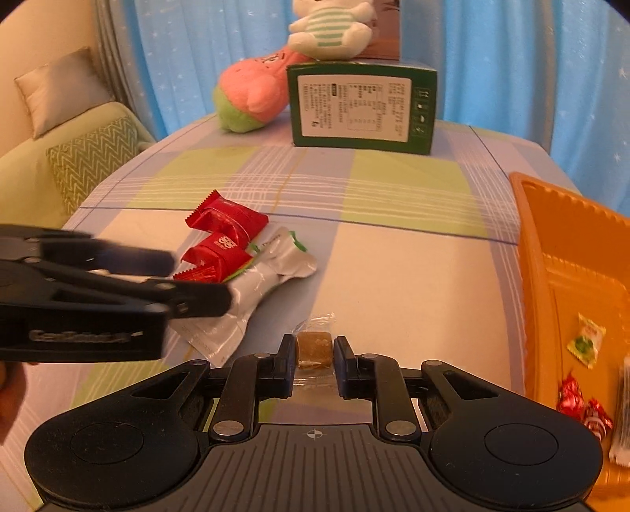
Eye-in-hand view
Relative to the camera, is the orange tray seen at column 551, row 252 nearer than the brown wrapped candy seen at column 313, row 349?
no
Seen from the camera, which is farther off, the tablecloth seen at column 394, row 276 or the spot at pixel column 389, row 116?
spot at pixel column 389, row 116
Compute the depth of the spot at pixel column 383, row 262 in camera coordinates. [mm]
236
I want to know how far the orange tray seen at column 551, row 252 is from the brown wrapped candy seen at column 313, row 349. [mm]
255
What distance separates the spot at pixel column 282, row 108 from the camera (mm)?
451
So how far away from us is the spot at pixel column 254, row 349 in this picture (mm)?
188
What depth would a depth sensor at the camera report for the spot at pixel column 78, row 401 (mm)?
154
